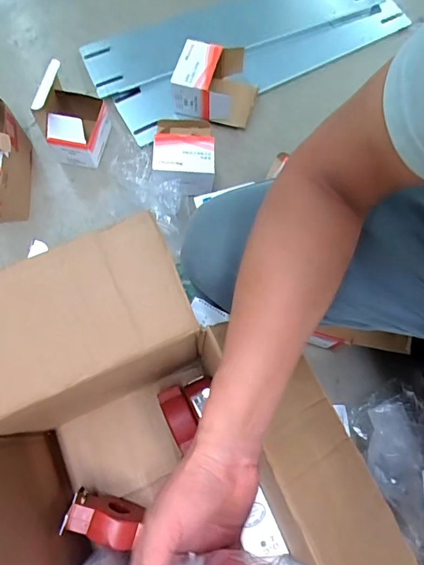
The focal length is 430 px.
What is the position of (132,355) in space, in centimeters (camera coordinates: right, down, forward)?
(-8.3, 7.6, 44.5)

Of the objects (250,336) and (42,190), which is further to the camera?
(42,190)

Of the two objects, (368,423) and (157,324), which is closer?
(157,324)

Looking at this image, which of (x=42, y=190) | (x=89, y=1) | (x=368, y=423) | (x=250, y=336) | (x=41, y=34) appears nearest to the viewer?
(x=250, y=336)

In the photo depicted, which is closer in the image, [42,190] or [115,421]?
[115,421]

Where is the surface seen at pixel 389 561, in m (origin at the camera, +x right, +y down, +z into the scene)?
(0.181, 0.284, 0.433)

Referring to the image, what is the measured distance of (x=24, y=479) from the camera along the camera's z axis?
532 millimetres

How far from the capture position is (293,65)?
97.1 centimetres

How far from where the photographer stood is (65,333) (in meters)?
0.43

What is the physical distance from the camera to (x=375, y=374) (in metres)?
0.71

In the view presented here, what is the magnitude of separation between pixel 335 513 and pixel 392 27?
3.397ft

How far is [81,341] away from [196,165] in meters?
0.42

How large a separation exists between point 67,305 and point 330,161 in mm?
281

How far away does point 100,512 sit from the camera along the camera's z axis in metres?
0.57

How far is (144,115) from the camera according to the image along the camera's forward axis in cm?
91.9

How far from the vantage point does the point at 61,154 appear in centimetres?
81.5

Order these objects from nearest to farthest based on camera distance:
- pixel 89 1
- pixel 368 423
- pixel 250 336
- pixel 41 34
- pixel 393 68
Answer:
pixel 393 68, pixel 250 336, pixel 368 423, pixel 41 34, pixel 89 1

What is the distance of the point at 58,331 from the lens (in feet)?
1.40

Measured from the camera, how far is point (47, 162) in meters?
0.82

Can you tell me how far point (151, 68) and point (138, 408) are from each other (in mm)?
688

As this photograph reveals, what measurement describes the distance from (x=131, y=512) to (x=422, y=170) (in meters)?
0.56

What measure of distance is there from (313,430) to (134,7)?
1030 mm

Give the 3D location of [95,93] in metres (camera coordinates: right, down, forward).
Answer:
(-0.237, -0.386, 0.867)
